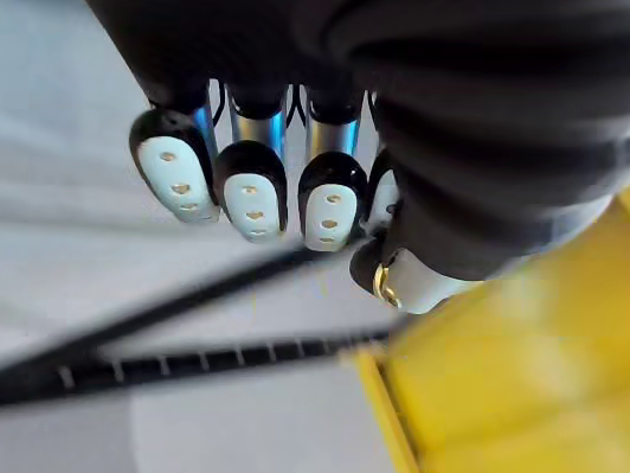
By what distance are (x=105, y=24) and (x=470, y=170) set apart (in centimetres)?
7.1

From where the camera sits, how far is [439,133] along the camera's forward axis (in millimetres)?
63

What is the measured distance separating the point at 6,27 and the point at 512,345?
0.39m

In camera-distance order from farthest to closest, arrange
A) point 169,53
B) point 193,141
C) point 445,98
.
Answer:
point 193,141 → point 169,53 → point 445,98

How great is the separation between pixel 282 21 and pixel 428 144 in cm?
3.3

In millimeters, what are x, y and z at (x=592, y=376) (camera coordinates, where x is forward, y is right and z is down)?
(168, 140, 70)

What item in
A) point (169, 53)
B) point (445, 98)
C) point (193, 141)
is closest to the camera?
point (445, 98)

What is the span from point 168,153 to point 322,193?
0.05m

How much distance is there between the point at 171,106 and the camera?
0.312 ft

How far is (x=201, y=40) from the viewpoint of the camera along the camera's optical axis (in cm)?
7.0

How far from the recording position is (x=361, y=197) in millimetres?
118

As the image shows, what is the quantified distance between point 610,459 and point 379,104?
0.21 metres

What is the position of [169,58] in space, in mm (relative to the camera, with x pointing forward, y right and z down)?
(78, -30, -36)

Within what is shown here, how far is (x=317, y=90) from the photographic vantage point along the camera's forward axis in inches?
3.44

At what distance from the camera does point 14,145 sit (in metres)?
0.32

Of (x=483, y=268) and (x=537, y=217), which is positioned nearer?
(x=537, y=217)

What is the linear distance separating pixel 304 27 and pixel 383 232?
0.08 metres

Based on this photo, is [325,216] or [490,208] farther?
[325,216]

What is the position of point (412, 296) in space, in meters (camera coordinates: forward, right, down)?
(0.120, 0.034, 0.021)

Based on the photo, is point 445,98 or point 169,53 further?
point 169,53

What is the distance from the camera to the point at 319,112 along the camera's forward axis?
0.349 feet

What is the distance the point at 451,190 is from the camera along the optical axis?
0.07m

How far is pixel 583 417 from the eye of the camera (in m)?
0.17
